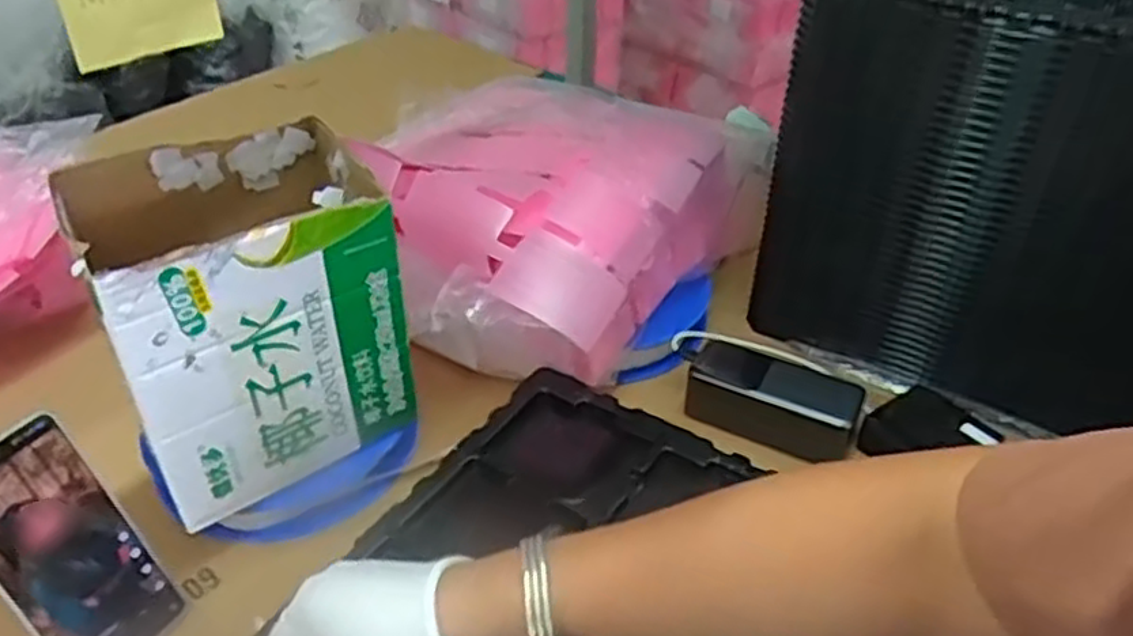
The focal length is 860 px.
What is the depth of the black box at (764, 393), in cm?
70.3
